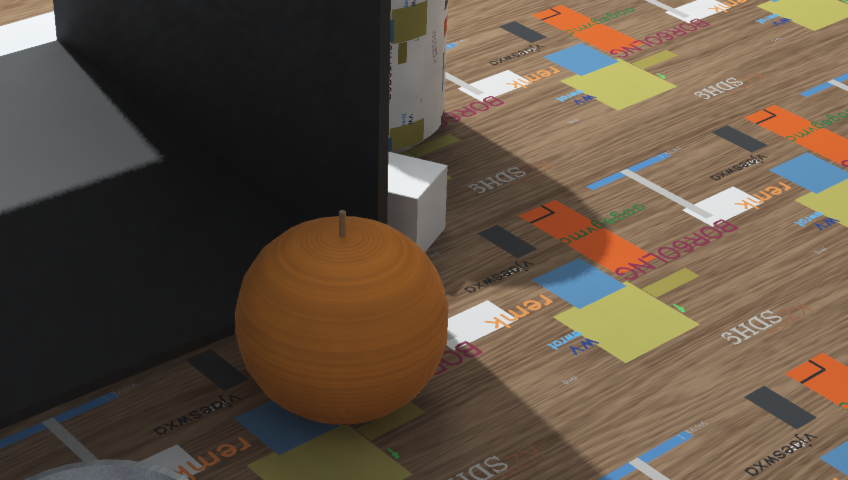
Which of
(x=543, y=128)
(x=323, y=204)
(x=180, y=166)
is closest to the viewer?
(x=323, y=204)

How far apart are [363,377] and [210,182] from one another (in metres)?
0.211

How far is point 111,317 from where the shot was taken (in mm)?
724

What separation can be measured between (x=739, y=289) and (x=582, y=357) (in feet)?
0.292

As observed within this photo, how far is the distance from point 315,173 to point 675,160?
0.619ft

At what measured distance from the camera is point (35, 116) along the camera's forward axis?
0.870m

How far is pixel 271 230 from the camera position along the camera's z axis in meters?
0.785

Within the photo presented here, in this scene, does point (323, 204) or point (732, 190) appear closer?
point (323, 204)

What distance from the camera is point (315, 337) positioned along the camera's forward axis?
0.633 m

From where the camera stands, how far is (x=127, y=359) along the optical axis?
0.699 metres

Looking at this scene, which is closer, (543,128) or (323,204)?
(323,204)

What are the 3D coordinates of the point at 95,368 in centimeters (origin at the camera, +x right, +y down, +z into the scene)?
(-12.8, 5.0, 69.4)

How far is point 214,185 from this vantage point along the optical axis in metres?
0.817

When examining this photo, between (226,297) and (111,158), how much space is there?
133 mm

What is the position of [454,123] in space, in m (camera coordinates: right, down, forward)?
(0.015, -0.058, 0.888)

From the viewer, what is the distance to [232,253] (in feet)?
2.519

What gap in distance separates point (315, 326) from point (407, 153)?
9.48 inches

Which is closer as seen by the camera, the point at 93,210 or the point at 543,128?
the point at 93,210

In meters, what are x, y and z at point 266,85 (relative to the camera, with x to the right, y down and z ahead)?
(-0.070, -0.068, 0.787)

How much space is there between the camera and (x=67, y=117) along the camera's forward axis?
87.0cm

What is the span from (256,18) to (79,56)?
0.611 feet

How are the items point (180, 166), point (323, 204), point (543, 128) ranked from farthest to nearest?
point (543, 128)
point (180, 166)
point (323, 204)

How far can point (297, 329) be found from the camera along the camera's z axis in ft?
2.081
